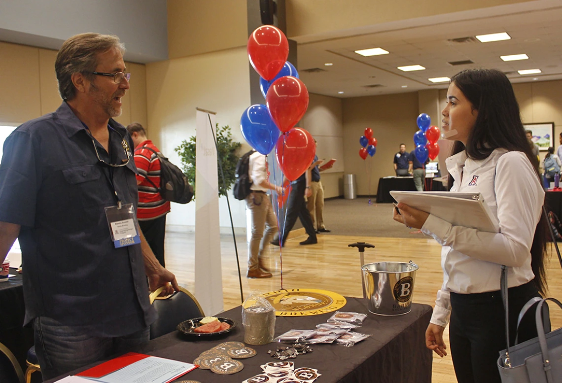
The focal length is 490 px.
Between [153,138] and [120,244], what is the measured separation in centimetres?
846

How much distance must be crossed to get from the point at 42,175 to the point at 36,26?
6630 millimetres

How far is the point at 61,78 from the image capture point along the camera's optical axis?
159cm

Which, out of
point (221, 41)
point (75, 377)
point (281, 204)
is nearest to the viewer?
point (75, 377)

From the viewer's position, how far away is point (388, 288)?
1762 millimetres

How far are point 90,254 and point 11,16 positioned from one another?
6586 millimetres

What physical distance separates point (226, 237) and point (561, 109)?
433 inches

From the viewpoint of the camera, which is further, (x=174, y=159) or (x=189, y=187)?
(x=174, y=159)

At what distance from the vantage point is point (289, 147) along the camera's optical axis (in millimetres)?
4234

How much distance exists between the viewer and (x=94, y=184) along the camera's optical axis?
152cm

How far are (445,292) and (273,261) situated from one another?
4.81 m

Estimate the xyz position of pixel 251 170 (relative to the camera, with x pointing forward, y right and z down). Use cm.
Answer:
(518, -31, -22)

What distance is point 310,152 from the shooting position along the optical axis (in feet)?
14.1

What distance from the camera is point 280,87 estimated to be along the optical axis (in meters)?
4.06

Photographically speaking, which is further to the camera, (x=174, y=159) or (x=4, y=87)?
(x=174, y=159)

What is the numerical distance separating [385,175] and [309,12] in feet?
30.4

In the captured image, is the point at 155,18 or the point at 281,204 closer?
the point at 281,204

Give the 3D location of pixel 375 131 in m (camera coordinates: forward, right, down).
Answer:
(16.27, 3.13, -1.98)

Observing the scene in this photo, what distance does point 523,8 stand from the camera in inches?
262

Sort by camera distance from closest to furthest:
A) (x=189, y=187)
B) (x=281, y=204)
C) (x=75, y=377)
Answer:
(x=75, y=377) < (x=189, y=187) < (x=281, y=204)

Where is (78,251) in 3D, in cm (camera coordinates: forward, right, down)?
(146, -60, 18)

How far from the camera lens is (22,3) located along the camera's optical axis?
6820 millimetres

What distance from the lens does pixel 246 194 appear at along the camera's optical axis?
17.0ft
